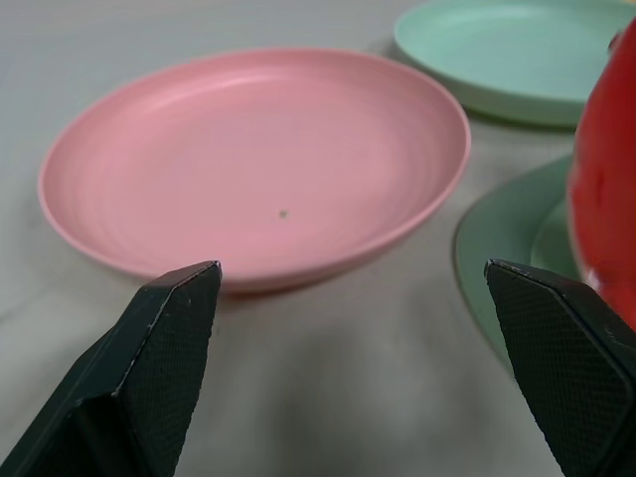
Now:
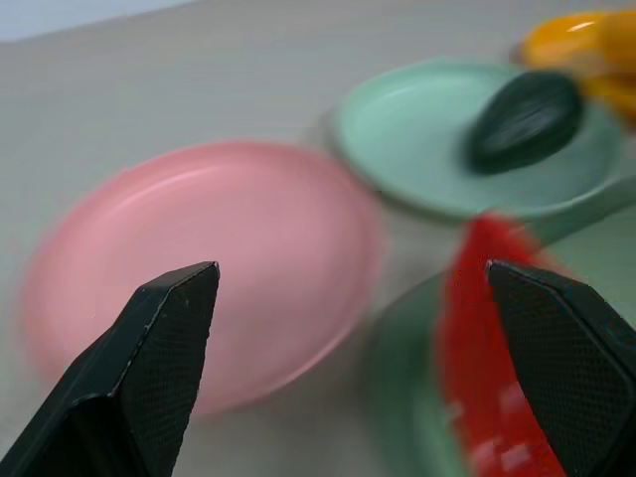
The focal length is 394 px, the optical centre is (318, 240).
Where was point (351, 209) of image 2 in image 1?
[419, 108]
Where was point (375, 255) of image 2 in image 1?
[459, 140]
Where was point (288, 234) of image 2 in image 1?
[345, 141]
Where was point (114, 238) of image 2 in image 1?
[146, 145]
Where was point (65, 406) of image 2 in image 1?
on the gripper
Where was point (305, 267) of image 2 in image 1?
[369, 168]
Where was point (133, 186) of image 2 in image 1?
[167, 94]
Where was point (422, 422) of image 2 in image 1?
hidden
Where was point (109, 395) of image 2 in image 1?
on the gripper
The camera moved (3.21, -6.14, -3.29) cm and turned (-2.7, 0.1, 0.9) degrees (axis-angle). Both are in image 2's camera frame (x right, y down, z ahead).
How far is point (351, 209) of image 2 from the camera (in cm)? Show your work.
In image 1: (419, 108)
Lens distortion: small
Corrected for the turn = (419, 108) rotated by (2.7, -0.1, -0.9) degrees = (418, 85)
Parallax in y = 85 - 209 = -124 px
Pixels from centre = 85 - 240 = -155 px
Depth = (focal length * move down - pixels from centre * move ahead) / parallax = (394 * (-6.14) - (-155) * (-3.29)) / (-124) = (-2419.16 - 509.95) / (-124) = -2929.11 / (-124) = 23.6 cm
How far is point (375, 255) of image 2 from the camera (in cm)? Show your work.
In image 1: (459, 140)
Lens distortion: small
Corrected for the turn = (459, 140) rotated by (2.7, -0.1, -0.9) degrees = (458, 118)
Parallax in y = 118 - 255 = -137 px
Pixels from centre = 118 - 240 = -122 px
Depth = (focal length * move down - pixels from centre * move ahead) / parallax = (394 * (-6.14) - (-122) * (-3.29)) / (-137) = (-2419.16 - 401.38) / (-137) = -2820.54 / (-137) = 20.6 cm
